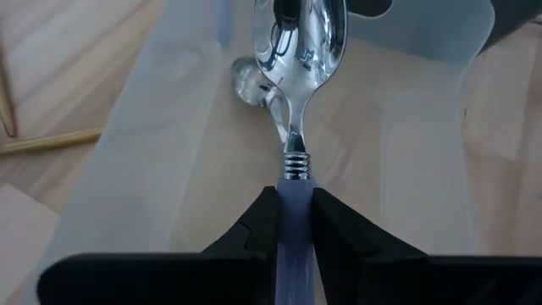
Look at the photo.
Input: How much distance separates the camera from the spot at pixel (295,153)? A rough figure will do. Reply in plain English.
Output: It's about 97 mm away.
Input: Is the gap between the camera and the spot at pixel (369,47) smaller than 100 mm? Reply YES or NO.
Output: NO
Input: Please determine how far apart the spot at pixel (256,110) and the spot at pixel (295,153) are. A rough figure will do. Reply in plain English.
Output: Around 85 mm.
